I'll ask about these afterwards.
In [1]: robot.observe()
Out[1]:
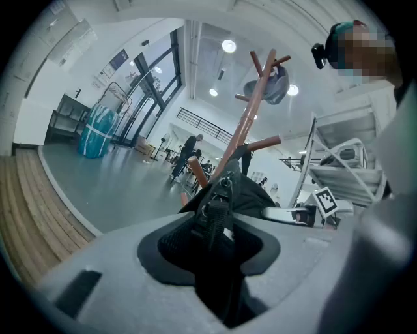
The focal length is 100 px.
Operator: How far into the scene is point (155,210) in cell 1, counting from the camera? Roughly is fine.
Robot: 1.2 meters
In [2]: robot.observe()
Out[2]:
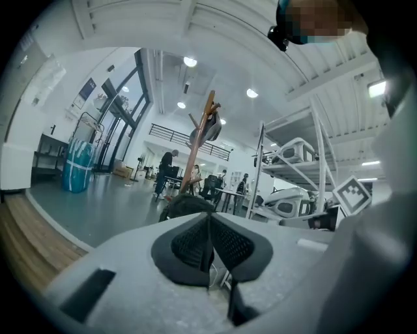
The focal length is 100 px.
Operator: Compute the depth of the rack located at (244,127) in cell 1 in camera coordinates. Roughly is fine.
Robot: 0.2 meters
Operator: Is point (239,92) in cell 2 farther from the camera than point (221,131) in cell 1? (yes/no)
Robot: no
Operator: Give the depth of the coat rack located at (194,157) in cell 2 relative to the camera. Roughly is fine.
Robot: 0.5 meters
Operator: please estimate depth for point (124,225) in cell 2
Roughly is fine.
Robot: 1.0 meters
